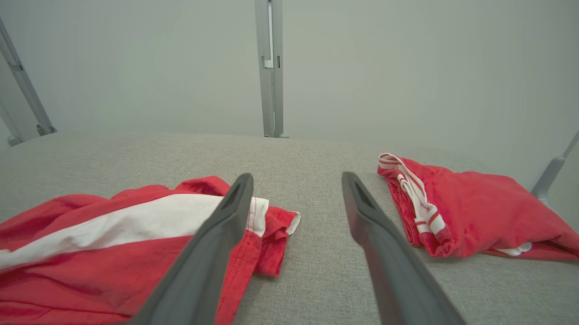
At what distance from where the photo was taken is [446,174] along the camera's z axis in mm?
301

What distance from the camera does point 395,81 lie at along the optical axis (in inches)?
24.80

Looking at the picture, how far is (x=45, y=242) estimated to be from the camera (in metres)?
0.174

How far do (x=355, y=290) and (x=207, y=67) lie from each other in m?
0.690

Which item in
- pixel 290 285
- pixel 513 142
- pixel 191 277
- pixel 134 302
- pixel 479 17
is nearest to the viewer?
pixel 191 277

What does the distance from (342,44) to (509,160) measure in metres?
0.696

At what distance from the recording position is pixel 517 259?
224 mm

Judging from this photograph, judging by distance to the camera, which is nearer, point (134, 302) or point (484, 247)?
point (134, 302)

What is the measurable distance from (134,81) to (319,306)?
0.849 metres

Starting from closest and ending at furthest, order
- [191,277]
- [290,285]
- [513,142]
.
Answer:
[191,277] → [290,285] → [513,142]

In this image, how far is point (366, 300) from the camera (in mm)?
190

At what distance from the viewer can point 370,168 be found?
14.39 inches

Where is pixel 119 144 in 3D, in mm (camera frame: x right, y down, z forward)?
(-335, -36, 435)

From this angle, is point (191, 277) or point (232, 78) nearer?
point (191, 277)

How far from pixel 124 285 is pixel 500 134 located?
966mm

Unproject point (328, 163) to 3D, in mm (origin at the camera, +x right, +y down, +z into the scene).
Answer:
(68, 2, 373)

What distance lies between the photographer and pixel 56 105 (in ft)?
2.707

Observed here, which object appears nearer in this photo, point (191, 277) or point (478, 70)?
point (191, 277)

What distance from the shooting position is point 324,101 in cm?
69.5

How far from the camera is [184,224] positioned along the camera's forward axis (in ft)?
0.582

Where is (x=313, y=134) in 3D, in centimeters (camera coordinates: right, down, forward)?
(8.9, -9.6, 76.7)

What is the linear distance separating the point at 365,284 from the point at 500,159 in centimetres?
84.4

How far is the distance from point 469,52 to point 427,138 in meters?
0.262
